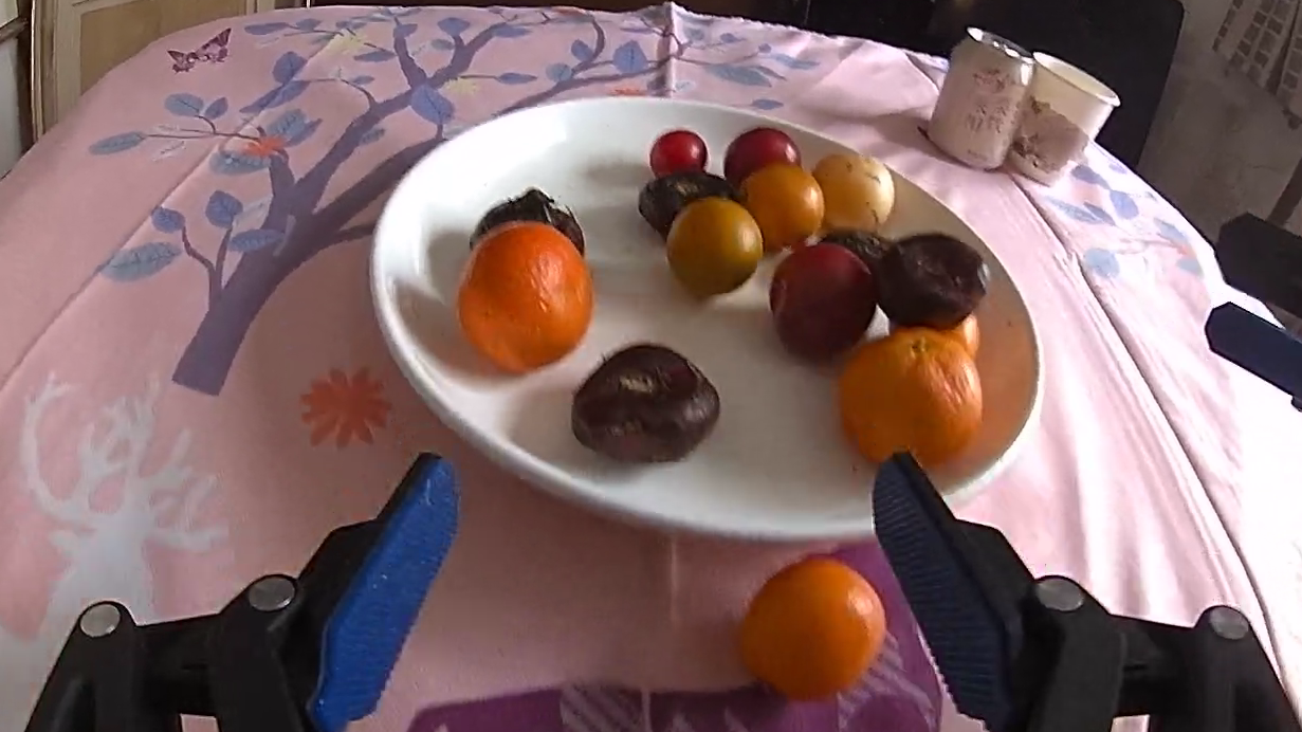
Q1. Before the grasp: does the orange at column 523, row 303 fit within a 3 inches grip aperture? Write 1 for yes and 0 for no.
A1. 1

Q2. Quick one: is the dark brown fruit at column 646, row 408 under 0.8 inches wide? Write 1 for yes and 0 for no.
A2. 0

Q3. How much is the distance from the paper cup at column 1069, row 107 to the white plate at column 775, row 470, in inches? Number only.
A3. 14.5

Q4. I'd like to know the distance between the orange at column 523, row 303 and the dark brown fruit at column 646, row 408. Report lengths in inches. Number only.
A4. 1.9

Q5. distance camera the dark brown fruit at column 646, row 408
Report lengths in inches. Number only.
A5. 7.0

